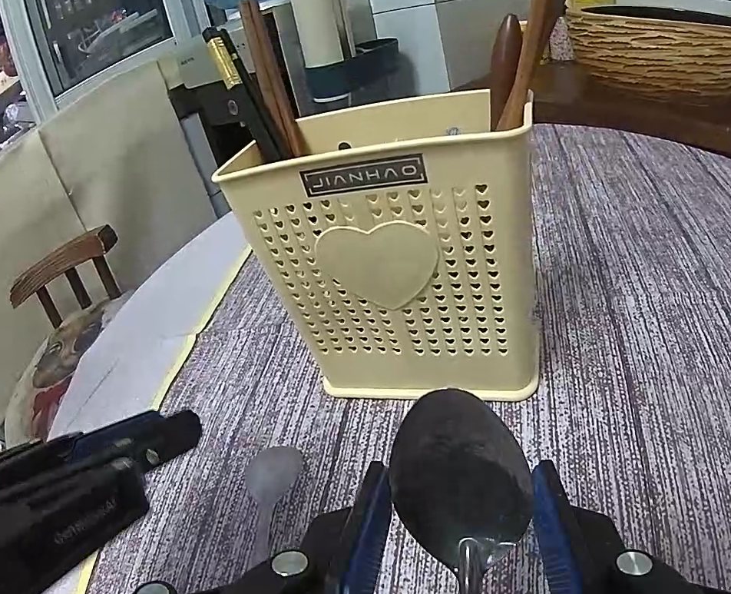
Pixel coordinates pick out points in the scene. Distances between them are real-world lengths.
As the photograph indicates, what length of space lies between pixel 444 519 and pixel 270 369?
24.4 centimetres

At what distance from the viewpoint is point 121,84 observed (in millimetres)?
851

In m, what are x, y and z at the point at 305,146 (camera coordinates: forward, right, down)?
(0.254, -0.036, -0.084)

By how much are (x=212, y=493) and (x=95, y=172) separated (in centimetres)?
86.5

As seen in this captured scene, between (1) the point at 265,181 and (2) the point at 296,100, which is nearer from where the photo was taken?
(1) the point at 265,181

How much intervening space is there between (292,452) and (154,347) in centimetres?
20.8

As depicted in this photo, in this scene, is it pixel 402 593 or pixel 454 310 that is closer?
pixel 402 593

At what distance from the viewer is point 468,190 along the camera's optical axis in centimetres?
17.6

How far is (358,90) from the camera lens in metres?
0.799

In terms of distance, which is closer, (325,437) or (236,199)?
(236,199)

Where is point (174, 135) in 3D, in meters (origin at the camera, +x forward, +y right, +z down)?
(0.975, -0.445, -0.370)

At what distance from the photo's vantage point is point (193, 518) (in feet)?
0.813

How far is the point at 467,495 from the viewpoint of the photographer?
0.339 feet

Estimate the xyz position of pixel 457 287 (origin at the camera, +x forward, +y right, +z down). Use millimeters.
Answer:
(214, 42, -4)

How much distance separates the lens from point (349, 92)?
0.779 meters

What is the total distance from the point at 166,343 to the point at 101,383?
0.078 m

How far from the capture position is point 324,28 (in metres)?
0.701

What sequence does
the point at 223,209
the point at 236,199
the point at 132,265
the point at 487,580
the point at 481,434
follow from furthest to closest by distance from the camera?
the point at 223,209 → the point at 132,265 → the point at 236,199 → the point at 487,580 → the point at 481,434

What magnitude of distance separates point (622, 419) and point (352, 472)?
14.9 cm

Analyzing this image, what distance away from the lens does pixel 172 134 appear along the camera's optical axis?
96.8cm

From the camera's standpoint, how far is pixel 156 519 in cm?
25.4

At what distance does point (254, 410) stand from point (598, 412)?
21.4 cm

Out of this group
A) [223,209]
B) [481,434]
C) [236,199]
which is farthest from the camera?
[223,209]
